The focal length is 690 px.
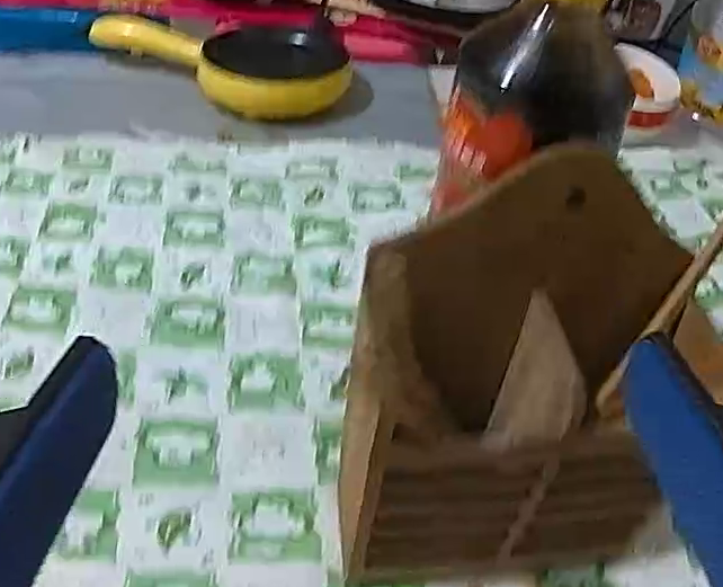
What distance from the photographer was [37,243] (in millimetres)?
453

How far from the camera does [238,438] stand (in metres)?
0.364

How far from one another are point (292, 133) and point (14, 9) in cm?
47.8

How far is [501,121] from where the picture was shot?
0.815 feet

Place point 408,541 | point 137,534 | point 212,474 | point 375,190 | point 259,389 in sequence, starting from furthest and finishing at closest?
1. point 375,190
2. point 259,389
3. point 212,474
4. point 137,534
5. point 408,541

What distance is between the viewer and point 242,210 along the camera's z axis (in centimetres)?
51.1

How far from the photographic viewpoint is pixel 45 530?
8.9 cm

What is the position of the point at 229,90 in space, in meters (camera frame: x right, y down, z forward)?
(-0.124, -0.184, 0.613)

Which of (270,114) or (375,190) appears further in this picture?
(270,114)

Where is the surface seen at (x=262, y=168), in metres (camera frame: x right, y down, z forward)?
(-0.081, -0.101, 0.560)

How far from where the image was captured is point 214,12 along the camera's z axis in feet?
2.663

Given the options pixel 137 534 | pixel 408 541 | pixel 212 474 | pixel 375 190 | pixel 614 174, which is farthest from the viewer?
pixel 375 190

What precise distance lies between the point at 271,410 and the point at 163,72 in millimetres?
460

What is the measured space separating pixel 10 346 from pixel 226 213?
0.193m

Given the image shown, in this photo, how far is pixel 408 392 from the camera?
234 mm

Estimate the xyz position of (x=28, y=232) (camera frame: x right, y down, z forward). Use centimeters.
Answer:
(-24.0, -3.5, 45.9)

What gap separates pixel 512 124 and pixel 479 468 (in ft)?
0.421

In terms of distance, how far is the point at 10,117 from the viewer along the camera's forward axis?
0.583 meters

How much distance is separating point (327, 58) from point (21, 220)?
1.113 ft

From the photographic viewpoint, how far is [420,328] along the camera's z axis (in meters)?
0.274

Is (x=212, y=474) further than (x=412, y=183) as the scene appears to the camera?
No

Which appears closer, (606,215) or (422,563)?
(606,215)

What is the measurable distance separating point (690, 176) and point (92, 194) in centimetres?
54.6
